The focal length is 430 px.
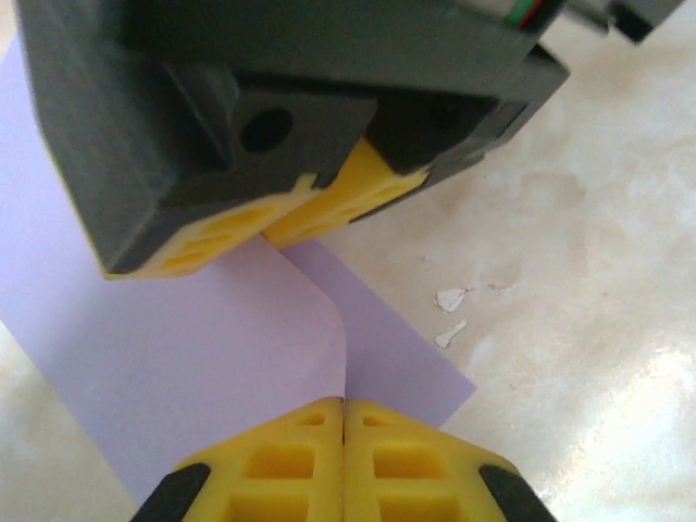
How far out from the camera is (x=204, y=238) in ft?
0.211

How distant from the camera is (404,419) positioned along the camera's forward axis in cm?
8.0

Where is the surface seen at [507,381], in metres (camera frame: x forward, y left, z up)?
(0.119, -0.046, -0.032)

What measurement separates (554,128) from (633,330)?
0.061 m

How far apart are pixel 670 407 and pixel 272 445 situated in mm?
105

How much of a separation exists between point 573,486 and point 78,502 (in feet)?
0.492

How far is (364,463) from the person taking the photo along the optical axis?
0.065 metres

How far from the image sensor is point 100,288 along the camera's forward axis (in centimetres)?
14.7

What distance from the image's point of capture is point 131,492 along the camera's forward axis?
0.135 metres

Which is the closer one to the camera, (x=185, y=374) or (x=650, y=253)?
(x=650, y=253)

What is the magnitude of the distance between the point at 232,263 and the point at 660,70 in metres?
0.141

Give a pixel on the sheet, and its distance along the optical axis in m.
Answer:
(266, 299), 0.135 m

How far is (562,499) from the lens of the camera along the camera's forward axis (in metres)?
0.112

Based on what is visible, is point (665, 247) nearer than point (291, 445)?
No

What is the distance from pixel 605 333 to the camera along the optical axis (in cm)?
11.6

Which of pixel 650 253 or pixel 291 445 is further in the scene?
pixel 650 253

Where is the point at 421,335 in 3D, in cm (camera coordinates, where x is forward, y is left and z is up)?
(12.5, -2.3, -2.1)

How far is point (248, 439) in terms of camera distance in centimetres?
7.2
